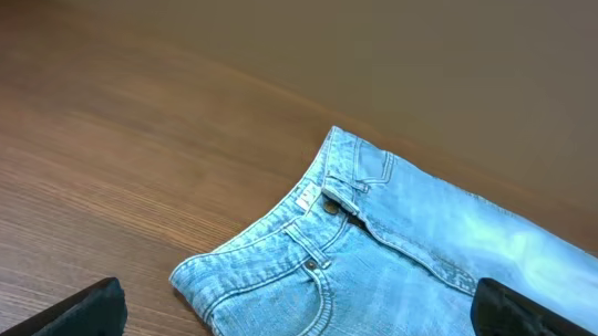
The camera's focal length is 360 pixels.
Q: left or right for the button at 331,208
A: right
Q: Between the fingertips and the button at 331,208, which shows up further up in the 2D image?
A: the button at 331,208
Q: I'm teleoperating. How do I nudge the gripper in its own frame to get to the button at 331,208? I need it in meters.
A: right by 0.030 m, down by 0.122 m and forward by 0.237 m
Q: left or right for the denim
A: right
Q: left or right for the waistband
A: left
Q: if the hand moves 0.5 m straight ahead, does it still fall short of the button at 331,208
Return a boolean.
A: false
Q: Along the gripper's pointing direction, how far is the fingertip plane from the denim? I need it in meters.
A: 0.147 m
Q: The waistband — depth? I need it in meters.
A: 0.320 m
